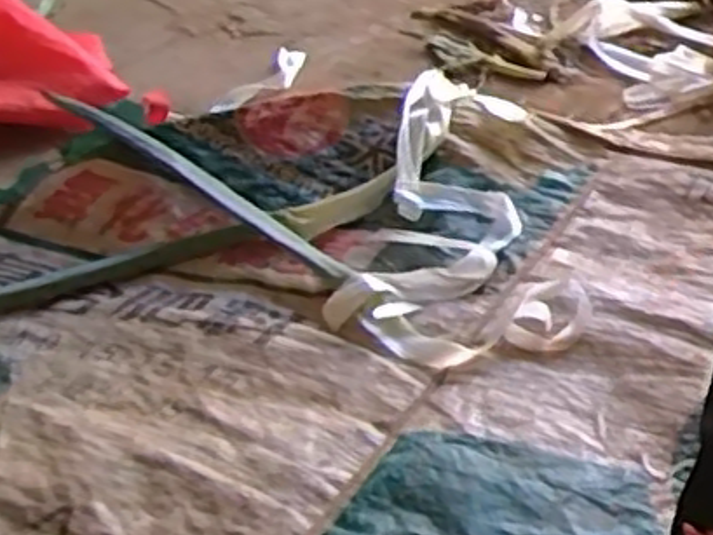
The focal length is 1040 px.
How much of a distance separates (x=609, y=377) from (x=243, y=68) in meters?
0.679

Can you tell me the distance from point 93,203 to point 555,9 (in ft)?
2.064

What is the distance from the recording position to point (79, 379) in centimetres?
77.6

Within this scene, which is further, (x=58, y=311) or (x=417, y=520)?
(x=58, y=311)

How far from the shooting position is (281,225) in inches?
35.10

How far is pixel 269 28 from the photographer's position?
1.315m

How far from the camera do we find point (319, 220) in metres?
0.895

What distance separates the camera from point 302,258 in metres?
0.873

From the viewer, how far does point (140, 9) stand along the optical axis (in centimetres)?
144.2

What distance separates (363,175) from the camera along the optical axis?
92.9 cm

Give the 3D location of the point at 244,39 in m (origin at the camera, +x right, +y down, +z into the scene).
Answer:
(-0.139, -0.286, 1.304)

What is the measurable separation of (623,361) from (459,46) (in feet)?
1.959

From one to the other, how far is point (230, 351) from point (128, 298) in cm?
12.4

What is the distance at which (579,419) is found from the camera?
672 millimetres

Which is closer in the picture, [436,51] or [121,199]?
[121,199]

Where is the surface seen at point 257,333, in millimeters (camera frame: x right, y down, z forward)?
(-73, 49, 788)

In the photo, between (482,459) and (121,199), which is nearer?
(482,459)

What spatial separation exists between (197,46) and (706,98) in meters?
0.640

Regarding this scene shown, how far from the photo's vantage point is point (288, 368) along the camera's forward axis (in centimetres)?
75.6

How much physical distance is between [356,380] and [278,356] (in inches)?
2.75

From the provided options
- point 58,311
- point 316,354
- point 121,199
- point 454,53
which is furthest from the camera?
point 454,53

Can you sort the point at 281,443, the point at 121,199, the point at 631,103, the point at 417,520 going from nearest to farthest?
the point at 417,520
the point at 281,443
the point at 121,199
the point at 631,103

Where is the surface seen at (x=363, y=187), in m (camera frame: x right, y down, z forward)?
(0.006, -0.070, 0.913)
